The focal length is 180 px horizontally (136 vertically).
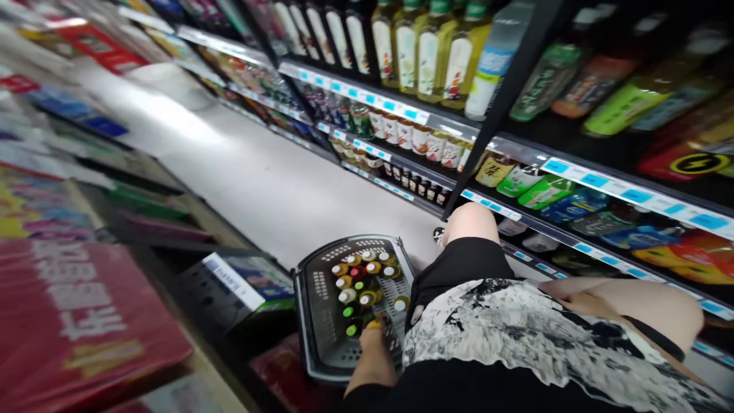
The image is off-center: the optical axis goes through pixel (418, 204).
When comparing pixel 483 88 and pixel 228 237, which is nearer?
pixel 483 88

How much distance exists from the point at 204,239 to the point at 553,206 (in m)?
1.578

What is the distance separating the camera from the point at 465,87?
41.8cm

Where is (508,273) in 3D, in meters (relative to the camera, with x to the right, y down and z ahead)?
(0.241, 0.243, 0.486)

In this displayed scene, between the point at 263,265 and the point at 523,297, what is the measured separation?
3.316 feet

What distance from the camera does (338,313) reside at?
69.2 cm

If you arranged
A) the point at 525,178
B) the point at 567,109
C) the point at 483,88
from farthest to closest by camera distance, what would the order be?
the point at 525,178, the point at 567,109, the point at 483,88

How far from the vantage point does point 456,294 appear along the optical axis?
39.8 cm

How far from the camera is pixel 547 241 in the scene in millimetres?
781

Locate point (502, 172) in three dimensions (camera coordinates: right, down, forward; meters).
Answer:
(0.275, -0.138, 0.595)

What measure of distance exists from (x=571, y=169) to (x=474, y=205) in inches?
10.85

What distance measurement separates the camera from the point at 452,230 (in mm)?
556

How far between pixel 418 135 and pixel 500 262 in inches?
23.76

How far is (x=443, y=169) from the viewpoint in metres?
0.730

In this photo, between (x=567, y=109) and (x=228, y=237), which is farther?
(x=228, y=237)

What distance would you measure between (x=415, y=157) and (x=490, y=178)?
1.061 feet

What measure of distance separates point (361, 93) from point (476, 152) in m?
0.418

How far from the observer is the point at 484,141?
1.462 feet

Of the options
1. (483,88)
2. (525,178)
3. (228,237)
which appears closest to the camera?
(483,88)

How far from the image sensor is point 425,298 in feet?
1.495

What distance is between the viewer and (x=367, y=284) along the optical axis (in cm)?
75.0

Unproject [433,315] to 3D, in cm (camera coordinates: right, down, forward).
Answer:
(3.1, 29.6, 36.8)
